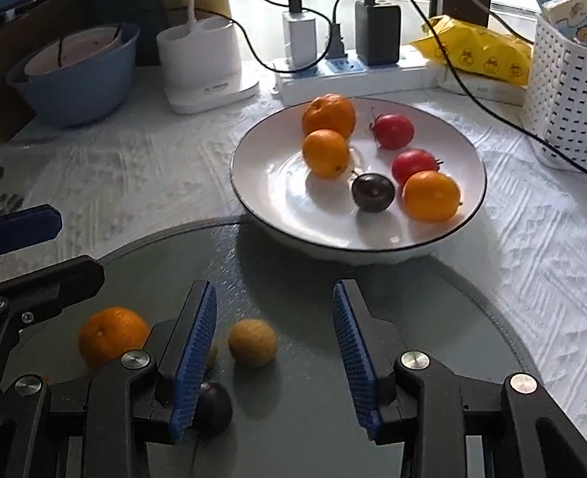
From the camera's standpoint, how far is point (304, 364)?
7.22 inches

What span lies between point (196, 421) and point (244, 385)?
34 millimetres

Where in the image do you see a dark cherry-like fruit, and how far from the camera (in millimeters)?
(214, 408), 152 millimeters

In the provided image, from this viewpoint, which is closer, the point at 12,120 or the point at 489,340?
the point at 489,340

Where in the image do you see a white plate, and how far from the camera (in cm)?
[267, 190], 25.8 cm

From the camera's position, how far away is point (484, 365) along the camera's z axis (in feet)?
0.56

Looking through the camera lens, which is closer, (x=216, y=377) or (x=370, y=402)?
(x=370, y=402)

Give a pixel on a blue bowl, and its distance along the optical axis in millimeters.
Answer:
(74, 78), 294 millimeters

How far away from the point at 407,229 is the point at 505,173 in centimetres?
12.1

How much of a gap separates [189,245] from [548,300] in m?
0.24

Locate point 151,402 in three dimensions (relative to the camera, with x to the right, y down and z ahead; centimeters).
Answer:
(-3.0, 3.7, 7.2)

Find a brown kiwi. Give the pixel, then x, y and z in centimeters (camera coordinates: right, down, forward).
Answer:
[253,342], at (-1.8, 5.0, 17.1)

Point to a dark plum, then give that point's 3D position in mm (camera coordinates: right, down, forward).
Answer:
[373, 191], at (49, -28, 224)

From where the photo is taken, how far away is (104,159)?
31.4cm

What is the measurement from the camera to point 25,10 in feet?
1.14

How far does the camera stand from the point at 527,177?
263mm

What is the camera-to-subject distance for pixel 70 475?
0.453 feet

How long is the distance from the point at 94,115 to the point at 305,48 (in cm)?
24.0

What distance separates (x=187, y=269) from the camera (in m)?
0.23

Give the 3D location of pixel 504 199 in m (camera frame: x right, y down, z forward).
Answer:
(0.162, -0.026, 0.251)

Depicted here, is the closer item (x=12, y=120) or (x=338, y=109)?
(x=338, y=109)

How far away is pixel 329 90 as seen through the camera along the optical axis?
35.4cm
